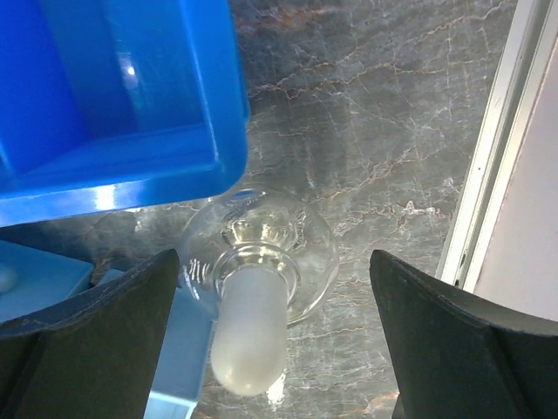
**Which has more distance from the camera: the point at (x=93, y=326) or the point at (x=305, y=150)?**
The point at (x=305, y=150).

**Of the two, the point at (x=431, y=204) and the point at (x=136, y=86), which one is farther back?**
The point at (x=431, y=204).

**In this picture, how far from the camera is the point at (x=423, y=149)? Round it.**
0.19 m.

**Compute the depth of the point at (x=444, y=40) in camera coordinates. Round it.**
0.17 m.

